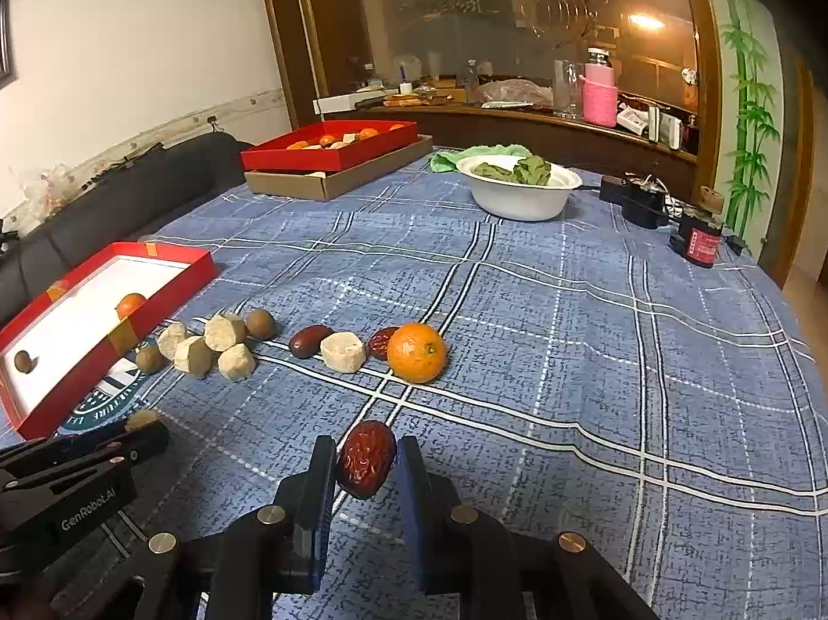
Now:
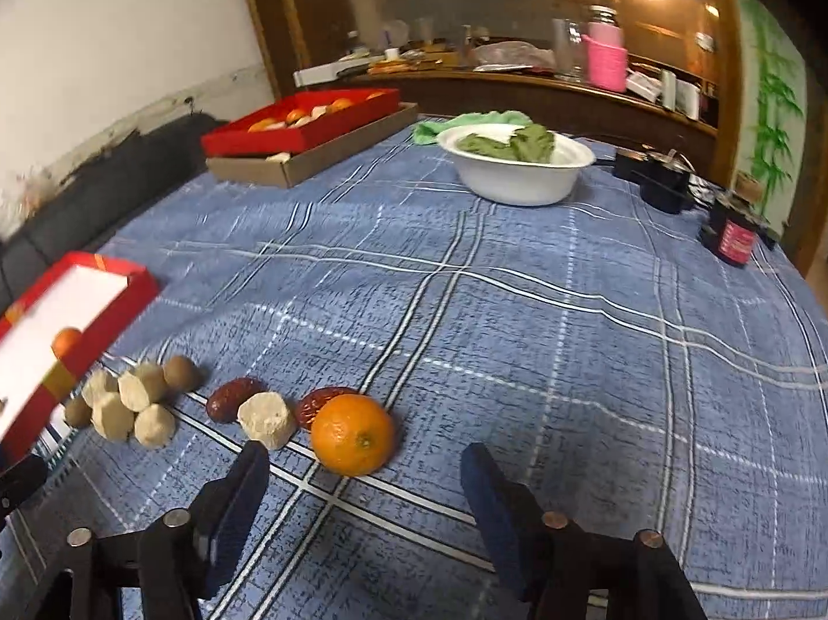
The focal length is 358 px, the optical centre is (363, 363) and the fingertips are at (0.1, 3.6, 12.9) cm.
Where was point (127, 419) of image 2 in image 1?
[208, 358]
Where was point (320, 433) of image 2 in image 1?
[395, 347]
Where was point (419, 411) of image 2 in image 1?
[459, 346]
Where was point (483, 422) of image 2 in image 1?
[505, 353]
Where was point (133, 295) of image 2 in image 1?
[196, 273]
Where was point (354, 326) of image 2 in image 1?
[402, 296]
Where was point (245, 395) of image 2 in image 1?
[324, 334]
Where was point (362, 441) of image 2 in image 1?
[429, 349]
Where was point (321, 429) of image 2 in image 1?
[396, 344]
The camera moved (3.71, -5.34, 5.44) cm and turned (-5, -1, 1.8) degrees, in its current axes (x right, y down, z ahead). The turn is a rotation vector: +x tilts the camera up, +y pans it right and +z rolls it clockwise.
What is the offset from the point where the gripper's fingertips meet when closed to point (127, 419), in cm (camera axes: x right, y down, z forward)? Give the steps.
Match in image 1: (208, 358)
Lens distortion: too large to triangulate
Estimated depth ≈ 17.9 cm
Right of the camera ≈ -14.2 cm
Down from the camera ≈ 3.4 cm
Offset = (right, down, depth) - fingertips = (-14.2, 3.4, 17.9) - (0.1, 3.6, 12.9) = (-14.3, -0.2, 5.0) cm
Would closing now pinch that exact spot? no
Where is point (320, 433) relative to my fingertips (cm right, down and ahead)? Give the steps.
Match in image 1: (395, 347)
Lens distortion: small
Corrected for the turn = (395, 347) rotated by (5, 1, -1.8) degrees = (401, 314)
Parallax in y = 314 - 433 = -119 px
Pixels from centre = 314 - 363 = -49 px
Depth = (focal length * move down - pixels from centre * move ahead) / parallax = (358 * (-5.34) - (-49) * 5.44) / (-119) = (-1911.72 - (-266.56)) / (-119) = -1645.16 / (-119) = 13.8 cm
Right of the camera = (x - centre x) * depth / focal length = (320 - 363) * 13.8 / 358 = -1.7 cm
Down from the camera = (y - centre y) * depth / focal length = (433 - 363) * 13.8 / 358 = 2.7 cm
Offset = (right, down, depth) - fingertips = (-1.7, 2.7, 13.8) - (0.1, 3.6, 12.9) = (-1.8, -0.9, 0.9) cm
Would closing now pinch that exact spot? maybe
